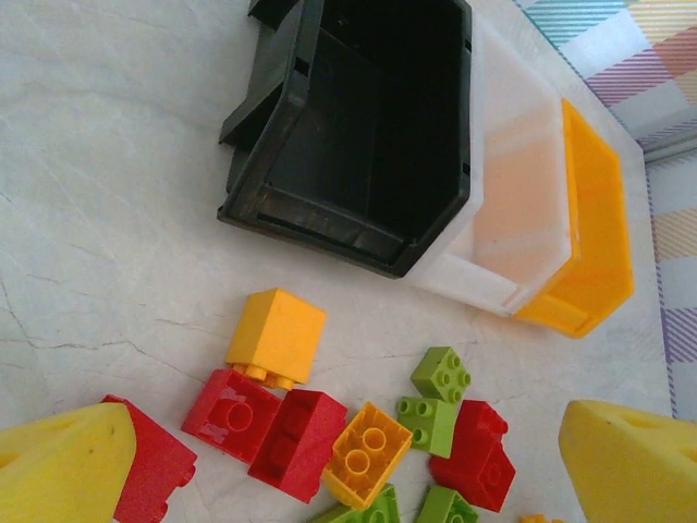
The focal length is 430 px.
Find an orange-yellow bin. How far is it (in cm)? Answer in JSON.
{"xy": [600, 239], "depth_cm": 40.3}
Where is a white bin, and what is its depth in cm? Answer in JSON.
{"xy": [517, 219], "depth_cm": 34.1}
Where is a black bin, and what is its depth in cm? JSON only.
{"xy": [359, 131], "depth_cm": 30.3}
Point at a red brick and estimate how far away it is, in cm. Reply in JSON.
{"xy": [153, 463], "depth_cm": 16.1}
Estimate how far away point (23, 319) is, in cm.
16.8
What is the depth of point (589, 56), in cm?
61.0
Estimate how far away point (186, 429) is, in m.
0.190
